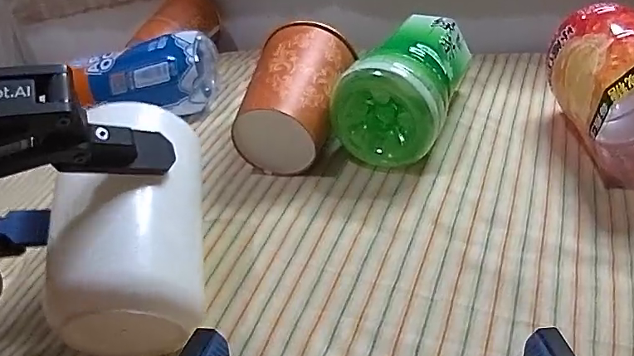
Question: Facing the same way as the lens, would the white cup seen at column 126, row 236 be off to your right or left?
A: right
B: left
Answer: B: left

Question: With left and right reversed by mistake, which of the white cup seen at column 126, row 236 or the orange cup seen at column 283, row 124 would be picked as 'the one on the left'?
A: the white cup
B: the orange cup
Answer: B: the orange cup

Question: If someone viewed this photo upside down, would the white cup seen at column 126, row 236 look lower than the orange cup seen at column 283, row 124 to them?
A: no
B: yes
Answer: A: no

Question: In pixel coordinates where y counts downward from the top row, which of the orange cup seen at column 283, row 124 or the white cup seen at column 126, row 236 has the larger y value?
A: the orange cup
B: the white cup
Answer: B: the white cup

